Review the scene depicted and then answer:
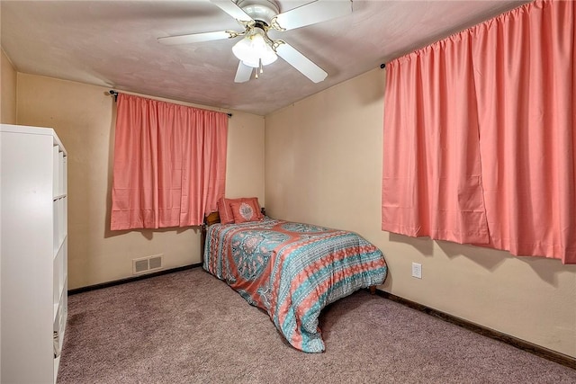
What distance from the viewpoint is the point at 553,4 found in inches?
56.9

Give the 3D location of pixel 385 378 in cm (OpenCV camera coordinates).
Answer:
(58, 110, 145)

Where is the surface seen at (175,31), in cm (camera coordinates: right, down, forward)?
(-85, -121, 185)

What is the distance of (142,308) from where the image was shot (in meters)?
2.31

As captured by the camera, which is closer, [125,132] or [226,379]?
[226,379]

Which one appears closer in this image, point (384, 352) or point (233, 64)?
point (384, 352)

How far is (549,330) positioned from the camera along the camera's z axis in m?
1.59

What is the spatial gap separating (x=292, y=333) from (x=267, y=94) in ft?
8.67

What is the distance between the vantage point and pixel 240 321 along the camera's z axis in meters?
2.07

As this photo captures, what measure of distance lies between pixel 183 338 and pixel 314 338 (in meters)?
0.98

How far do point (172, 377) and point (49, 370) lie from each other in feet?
1.98

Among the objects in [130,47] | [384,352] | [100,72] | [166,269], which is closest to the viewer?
[384,352]

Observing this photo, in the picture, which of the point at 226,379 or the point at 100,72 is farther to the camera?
the point at 100,72

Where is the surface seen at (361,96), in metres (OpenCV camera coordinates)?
(0.78, -1.02, 2.62)

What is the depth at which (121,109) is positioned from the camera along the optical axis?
2.83 meters

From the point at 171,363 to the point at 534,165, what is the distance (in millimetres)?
2615

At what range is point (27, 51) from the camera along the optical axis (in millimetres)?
2068

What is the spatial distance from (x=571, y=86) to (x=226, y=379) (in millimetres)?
2619

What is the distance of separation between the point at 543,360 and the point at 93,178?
4.21 meters

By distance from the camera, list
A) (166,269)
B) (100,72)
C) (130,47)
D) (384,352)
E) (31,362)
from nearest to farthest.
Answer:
(31,362) < (384,352) < (130,47) < (100,72) < (166,269)

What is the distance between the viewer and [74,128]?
2664 millimetres

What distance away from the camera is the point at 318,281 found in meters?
1.95

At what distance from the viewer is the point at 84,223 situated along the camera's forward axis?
273 centimetres
